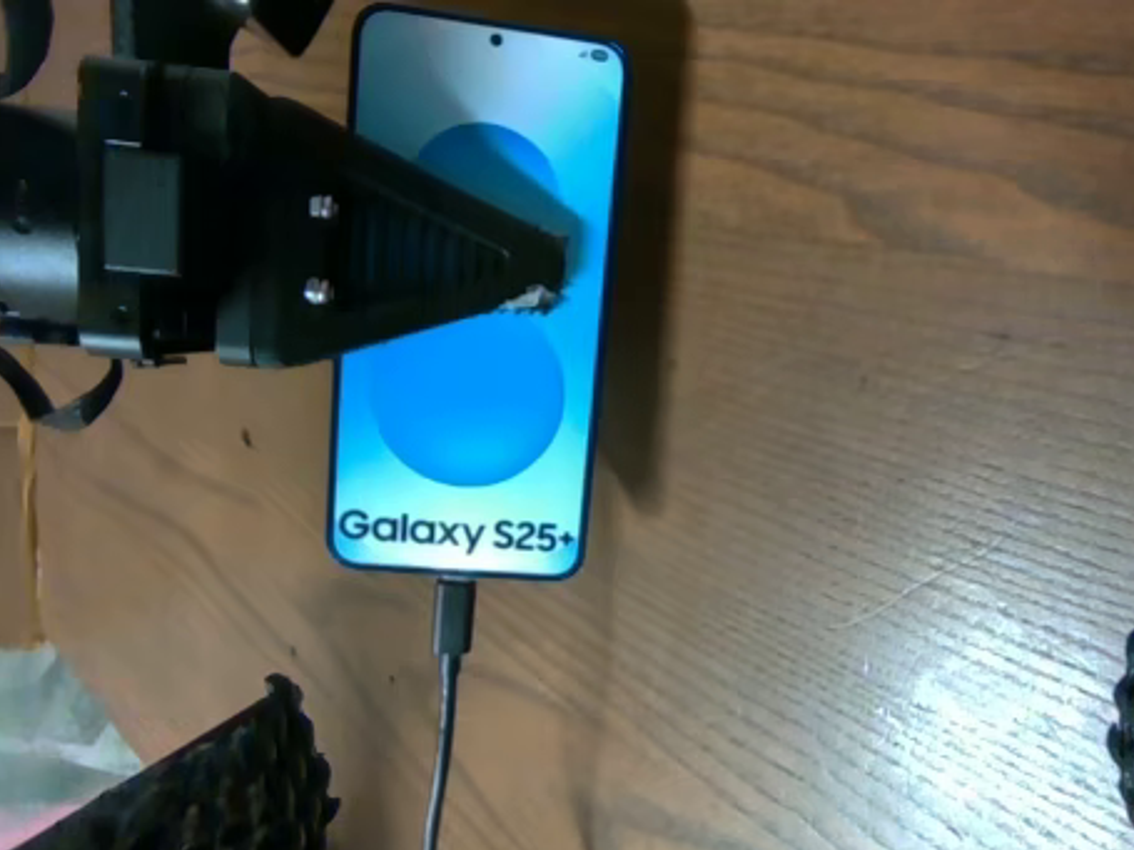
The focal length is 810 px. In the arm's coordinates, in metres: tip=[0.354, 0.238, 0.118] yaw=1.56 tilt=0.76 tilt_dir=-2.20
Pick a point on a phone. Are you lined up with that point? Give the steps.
Phone: pixel (489, 98)
Where the gripper would land if lowered straight down: (1018, 580)
Offset right in the image ≈ -0.124 m
Offset up in the image ≈ 0.128 m
Image right, in the arm's axes = (cos(yaw), sin(yaw)) = (cos(1.56), sin(1.56)) = (0.011, 1.000)
Image up, in the arm's axes = (-sin(yaw), cos(yaw)) = (-1.000, 0.011)
Move = offset right * image right + offset up * image up = -0.124 * (0.011, 1.000) + 0.128 * (-1.000, 0.011) = (-0.129, -0.123) m
Goal = tip + move = (0.354, 0.238) + (-0.129, -0.123) = (0.225, 0.115) m
Distance to move = sqrt((-0.129)^2 + (-0.123)^2) = 0.178 m
Lined up (within 0.02 m)? 0.178 >= 0.02, so no
